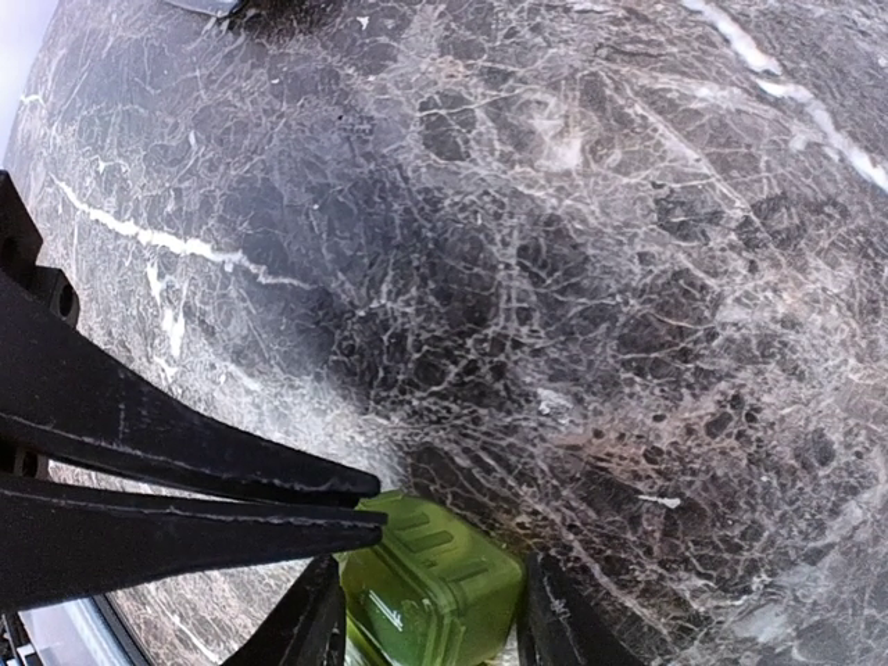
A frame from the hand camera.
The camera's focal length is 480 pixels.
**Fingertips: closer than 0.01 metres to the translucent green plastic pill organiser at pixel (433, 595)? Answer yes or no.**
No

